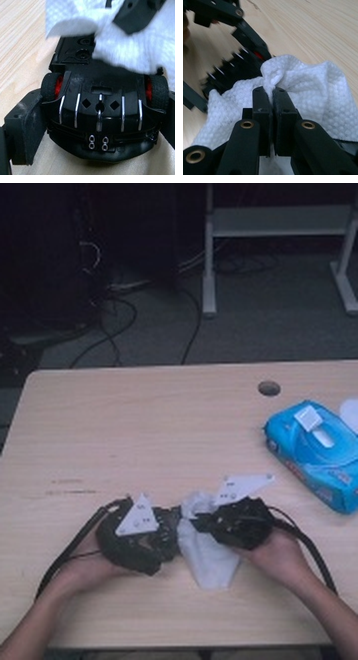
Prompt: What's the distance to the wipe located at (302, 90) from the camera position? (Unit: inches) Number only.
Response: 4.1

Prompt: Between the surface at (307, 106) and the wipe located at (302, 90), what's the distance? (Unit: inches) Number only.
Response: 0.4

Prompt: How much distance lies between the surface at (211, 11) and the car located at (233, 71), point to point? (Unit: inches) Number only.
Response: 2.2

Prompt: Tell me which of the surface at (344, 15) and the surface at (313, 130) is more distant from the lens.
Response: surface at (344, 15)

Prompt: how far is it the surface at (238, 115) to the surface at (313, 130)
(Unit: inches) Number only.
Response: 1.7

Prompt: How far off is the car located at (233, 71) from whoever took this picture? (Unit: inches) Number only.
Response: 5.2

